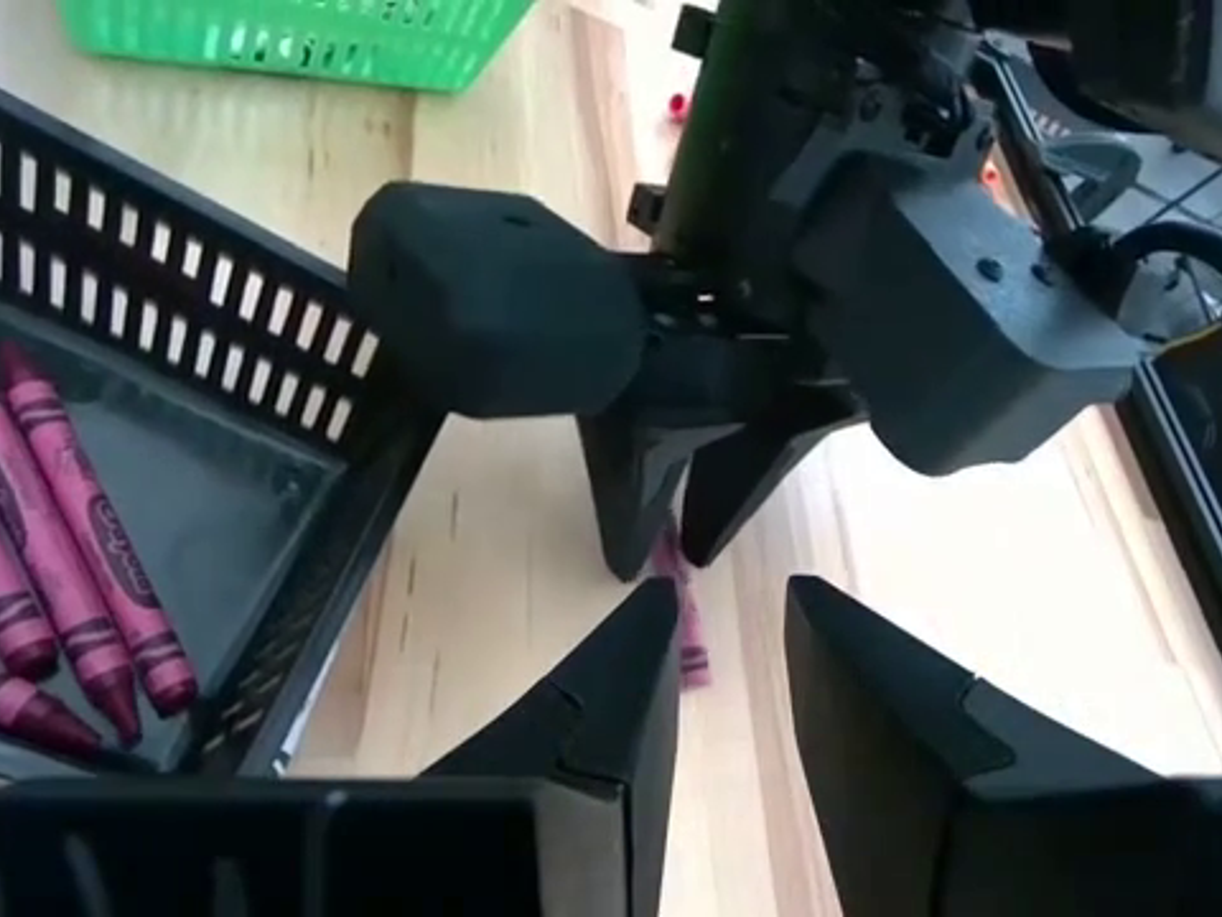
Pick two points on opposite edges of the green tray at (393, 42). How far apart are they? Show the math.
Actual size ≈ 12.8 cm
Edges: (82, 45), (500, 45)
Size in the image = 500 - 82 = 418 px
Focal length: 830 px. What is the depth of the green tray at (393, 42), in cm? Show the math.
Distance = focal length · actual size / size in the image = 830 · 12.8 / 418 = 25.4 cm
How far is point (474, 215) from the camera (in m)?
0.170
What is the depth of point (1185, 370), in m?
2.184
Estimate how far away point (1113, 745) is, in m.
0.319
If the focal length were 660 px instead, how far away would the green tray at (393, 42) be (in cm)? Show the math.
Distance = focal length · actual size / size in the image = 660 · 12.8 / 418 = 20.2 cm
